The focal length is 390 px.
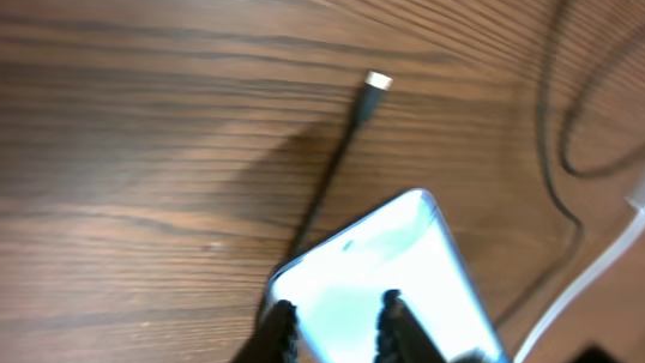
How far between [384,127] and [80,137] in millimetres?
156

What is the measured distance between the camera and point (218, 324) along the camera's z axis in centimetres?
26.3

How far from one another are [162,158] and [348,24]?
11.2 centimetres

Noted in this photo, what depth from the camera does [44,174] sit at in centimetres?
17.2

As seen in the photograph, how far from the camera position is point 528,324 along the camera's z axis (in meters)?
0.48

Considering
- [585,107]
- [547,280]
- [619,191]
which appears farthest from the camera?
[547,280]

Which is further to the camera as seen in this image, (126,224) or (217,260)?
(217,260)

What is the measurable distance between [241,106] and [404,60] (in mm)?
93

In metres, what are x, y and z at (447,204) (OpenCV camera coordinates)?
(0.095, 0.017, 0.295)

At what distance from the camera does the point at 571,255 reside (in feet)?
1.41

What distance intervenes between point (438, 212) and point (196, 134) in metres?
0.19

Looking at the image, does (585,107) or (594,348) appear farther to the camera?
(585,107)

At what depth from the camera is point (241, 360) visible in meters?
0.07

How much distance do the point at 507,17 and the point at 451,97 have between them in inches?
2.18

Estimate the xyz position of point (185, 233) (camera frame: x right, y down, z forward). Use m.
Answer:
(-0.076, 0.029, 0.216)

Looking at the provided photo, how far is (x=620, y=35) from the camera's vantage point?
0.903ft

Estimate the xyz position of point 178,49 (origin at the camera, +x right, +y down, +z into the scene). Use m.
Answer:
(-0.062, -0.057, 0.168)

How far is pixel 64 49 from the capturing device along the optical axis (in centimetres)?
15.2

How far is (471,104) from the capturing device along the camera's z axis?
0.25 metres

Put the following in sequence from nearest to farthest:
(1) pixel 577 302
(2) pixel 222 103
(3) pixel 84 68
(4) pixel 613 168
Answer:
1. (3) pixel 84 68
2. (2) pixel 222 103
3. (4) pixel 613 168
4. (1) pixel 577 302

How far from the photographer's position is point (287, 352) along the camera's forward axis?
0.08 meters

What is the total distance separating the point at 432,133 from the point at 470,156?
0.150 feet

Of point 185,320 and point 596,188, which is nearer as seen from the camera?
point 185,320
